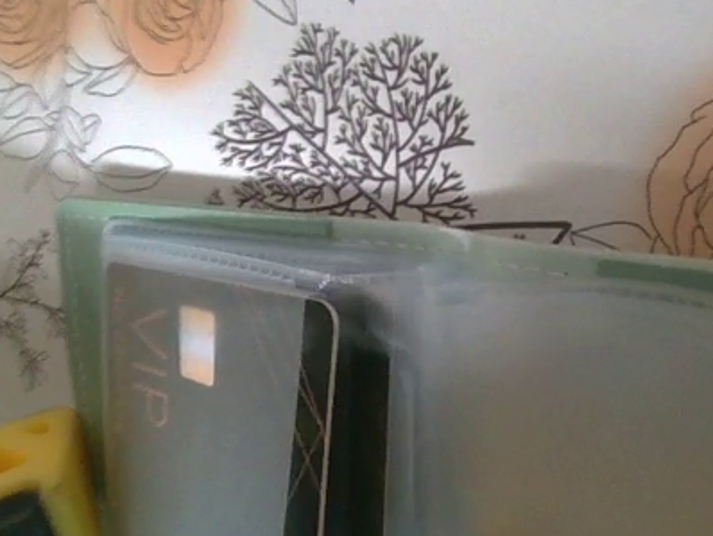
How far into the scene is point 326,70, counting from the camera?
4.3 inches
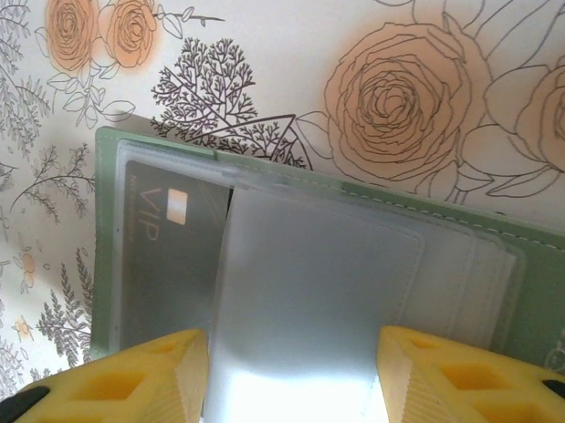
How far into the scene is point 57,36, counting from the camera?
6.3 inches
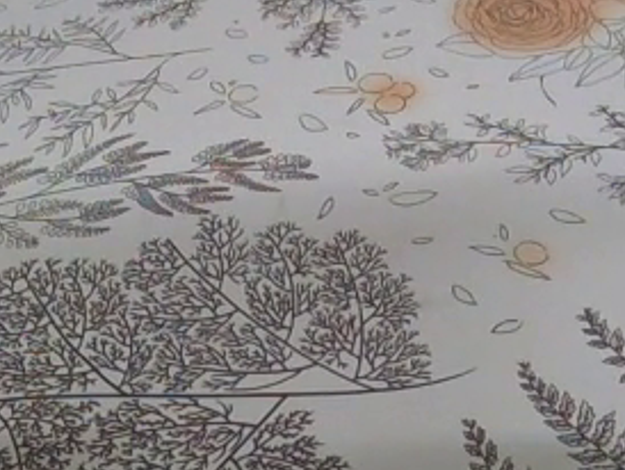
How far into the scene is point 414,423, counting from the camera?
7.1 inches
